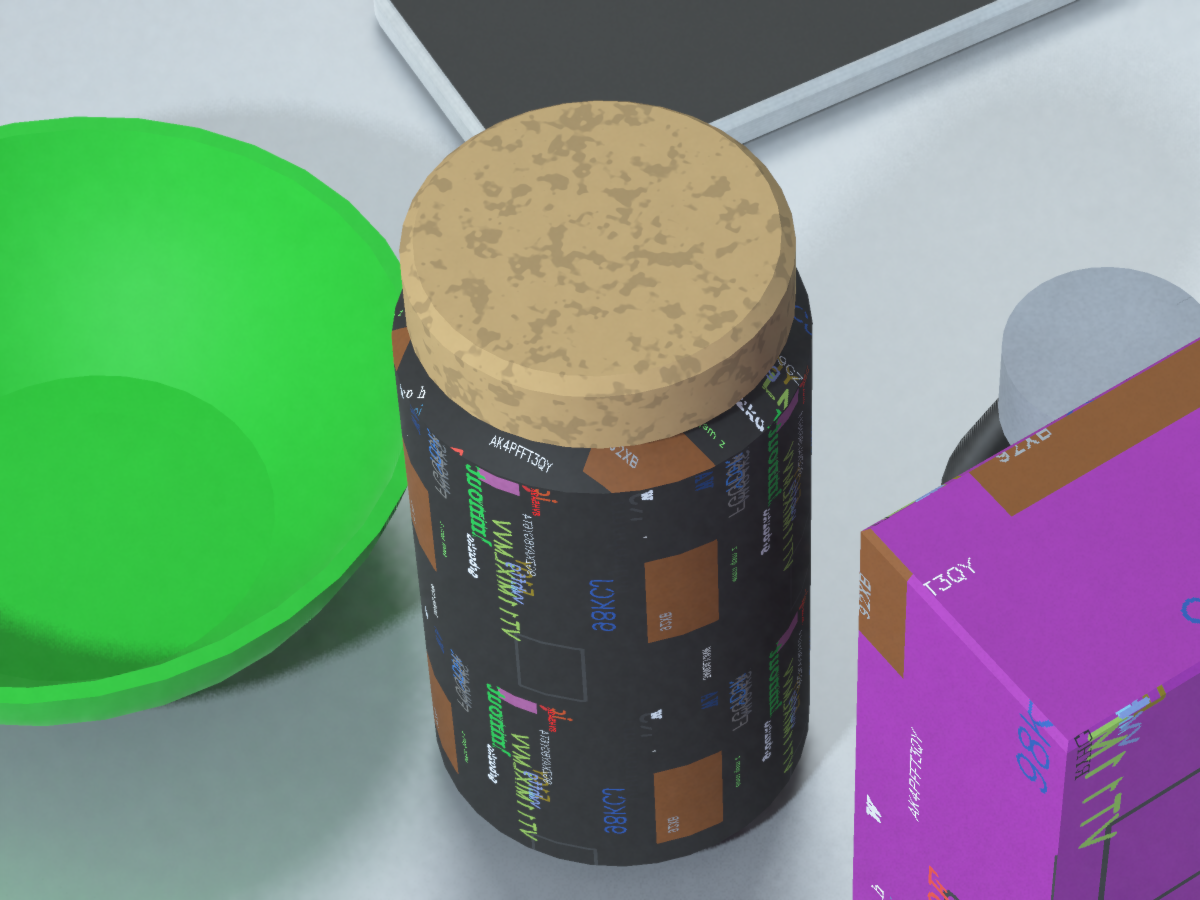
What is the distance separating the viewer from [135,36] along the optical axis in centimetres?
77.4

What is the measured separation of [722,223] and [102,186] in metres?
0.168

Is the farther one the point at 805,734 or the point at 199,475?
the point at 199,475

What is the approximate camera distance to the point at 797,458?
598 millimetres

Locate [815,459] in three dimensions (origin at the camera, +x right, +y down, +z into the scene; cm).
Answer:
(3.7, 0.2, 70.5)

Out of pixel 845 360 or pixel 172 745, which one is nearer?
pixel 172 745

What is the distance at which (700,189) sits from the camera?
0.583m

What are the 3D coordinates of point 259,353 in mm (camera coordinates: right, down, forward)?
(-58, -16, 709)

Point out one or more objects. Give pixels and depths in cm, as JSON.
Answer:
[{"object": "jar", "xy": [609, 477], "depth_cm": 57.5}]

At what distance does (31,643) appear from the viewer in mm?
682

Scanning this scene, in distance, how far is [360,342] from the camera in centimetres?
69.3

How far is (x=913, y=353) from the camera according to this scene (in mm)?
719

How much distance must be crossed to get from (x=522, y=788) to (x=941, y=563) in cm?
18.4

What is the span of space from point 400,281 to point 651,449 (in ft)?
0.387

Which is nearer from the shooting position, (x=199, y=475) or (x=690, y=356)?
(x=690, y=356)

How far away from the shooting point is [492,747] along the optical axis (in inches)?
24.99

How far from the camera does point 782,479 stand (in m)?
0.595

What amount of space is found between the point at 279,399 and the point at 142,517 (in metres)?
0.031
